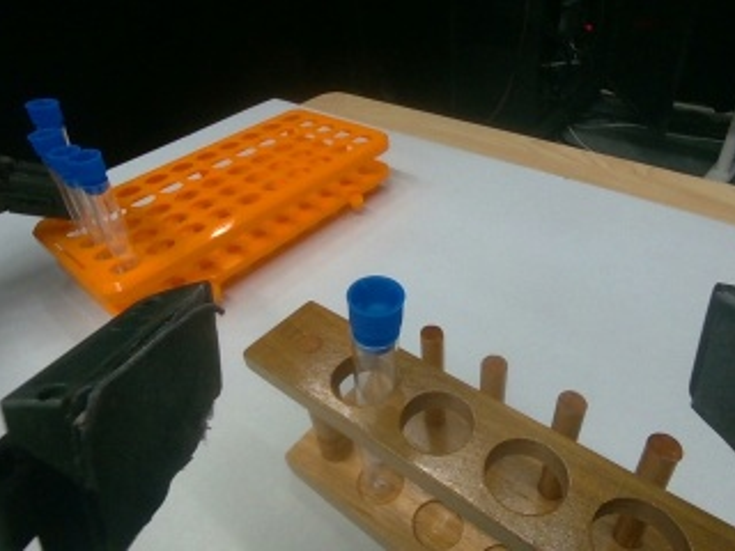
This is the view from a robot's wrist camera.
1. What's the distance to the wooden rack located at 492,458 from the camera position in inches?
5.7 in
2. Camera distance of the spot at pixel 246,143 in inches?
16.9 in
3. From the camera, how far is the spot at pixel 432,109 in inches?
64.0 in
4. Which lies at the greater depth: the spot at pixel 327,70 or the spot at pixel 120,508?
the spot at pixel 327,70
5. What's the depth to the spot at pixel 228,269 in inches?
13.3 in
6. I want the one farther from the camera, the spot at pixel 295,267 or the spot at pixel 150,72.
the spot at pixel 150,72
